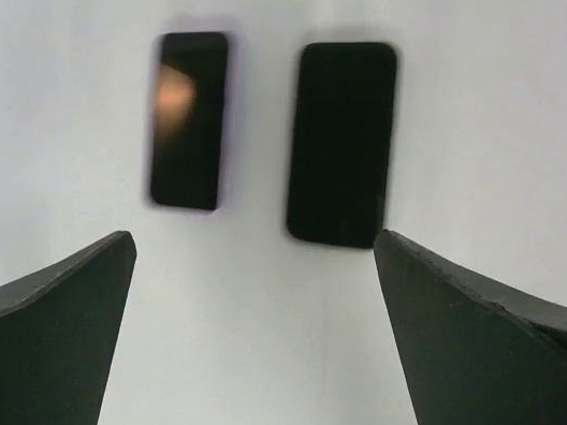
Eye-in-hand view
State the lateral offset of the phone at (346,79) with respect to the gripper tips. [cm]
Should be 7.3 cm right.
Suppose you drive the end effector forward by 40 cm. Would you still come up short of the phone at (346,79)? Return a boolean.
False
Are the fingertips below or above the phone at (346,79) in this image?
The fingertips appear below the phone at (346,79) in the image.
